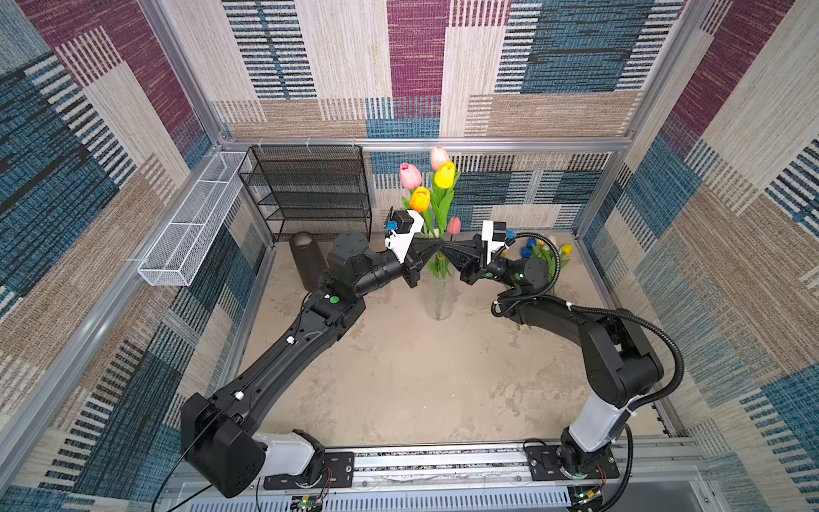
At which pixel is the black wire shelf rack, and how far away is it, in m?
(320, 191), 1.130 m
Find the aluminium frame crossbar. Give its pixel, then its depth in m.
(619, 144), 0.992 m
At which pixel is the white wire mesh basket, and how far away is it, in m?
(173, 257), 0.714 m
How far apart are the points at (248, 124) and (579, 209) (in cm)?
114.6
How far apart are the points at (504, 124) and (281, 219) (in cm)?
81.8
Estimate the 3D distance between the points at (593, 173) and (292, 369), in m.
1.10
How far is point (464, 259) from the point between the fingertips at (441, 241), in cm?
8.4
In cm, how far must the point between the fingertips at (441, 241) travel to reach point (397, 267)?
11.6
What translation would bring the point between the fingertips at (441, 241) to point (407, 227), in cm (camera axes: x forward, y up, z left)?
-10.4, 1.6, 6.7
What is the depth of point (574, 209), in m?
1.22
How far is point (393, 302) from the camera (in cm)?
105.4
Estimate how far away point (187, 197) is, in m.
0.78
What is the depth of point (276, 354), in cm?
46.4
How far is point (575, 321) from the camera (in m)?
0.55
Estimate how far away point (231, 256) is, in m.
1.02
